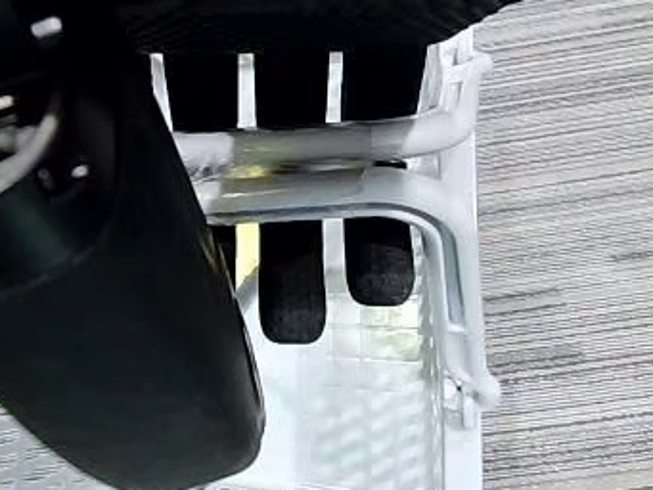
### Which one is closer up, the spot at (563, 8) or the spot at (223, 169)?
the spot at (223, 169)

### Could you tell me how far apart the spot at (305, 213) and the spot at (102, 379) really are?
47 mm

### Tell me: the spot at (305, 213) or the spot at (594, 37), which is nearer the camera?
the spot at (305, 213)

